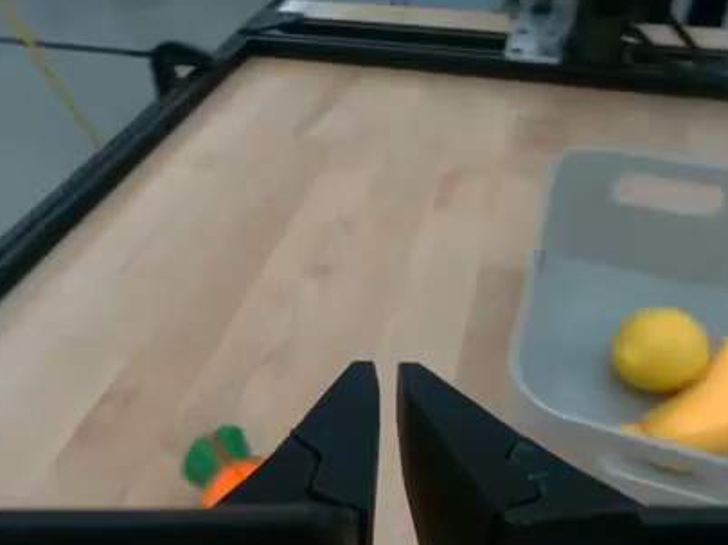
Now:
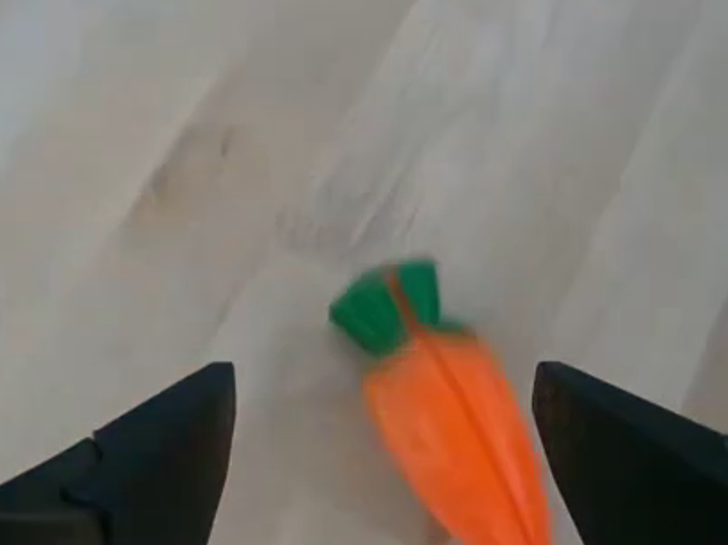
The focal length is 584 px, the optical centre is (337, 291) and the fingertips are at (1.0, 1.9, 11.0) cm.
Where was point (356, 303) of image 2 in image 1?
[193, 458]
